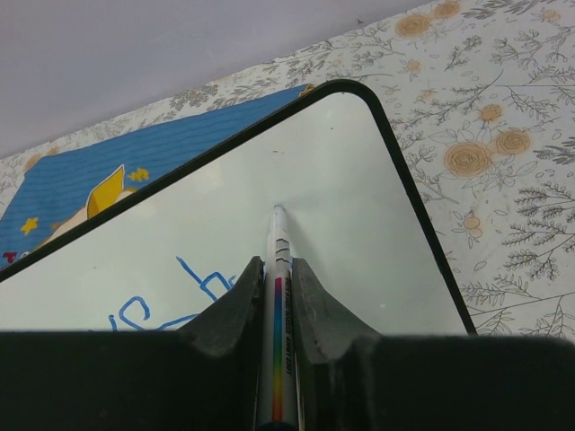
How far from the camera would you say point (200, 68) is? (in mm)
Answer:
I'd say 547 millimetres.
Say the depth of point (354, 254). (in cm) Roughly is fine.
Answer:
The camera is 21 centimetres from point (354, 254).
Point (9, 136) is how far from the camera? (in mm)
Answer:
The depth is 638 millimetres.
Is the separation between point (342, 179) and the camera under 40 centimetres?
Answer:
yes
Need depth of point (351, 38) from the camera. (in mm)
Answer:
Looks like 491 millimetres.
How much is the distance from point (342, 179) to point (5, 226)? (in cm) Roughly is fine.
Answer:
I'd say 53 centimetres.
